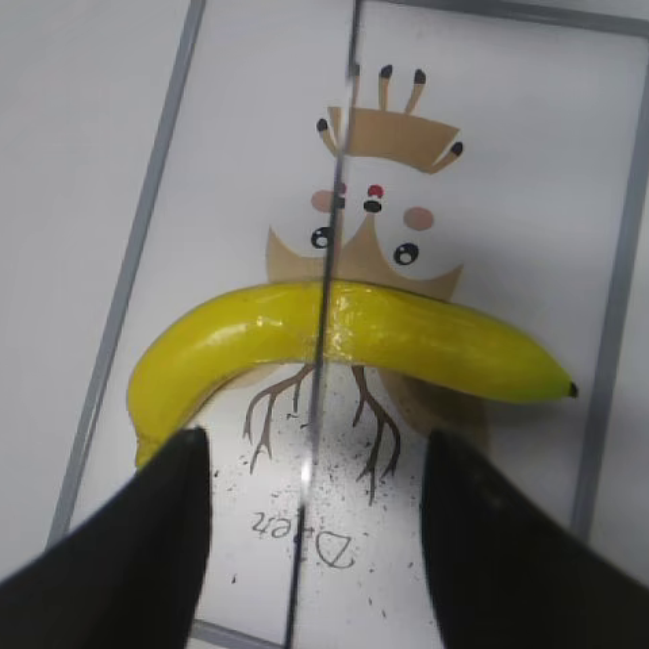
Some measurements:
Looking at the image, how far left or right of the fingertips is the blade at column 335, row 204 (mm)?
Probably 10 millimetres to the right.

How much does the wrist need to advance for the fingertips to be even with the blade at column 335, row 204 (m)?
About 0.195 metres, forward only.

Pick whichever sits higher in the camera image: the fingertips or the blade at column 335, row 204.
In the camera image, the blade at column 335, row 204 appears higher than the fingertips.

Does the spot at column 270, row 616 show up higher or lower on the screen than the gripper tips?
The spot at column 270, row 616 is lower in the camera image.

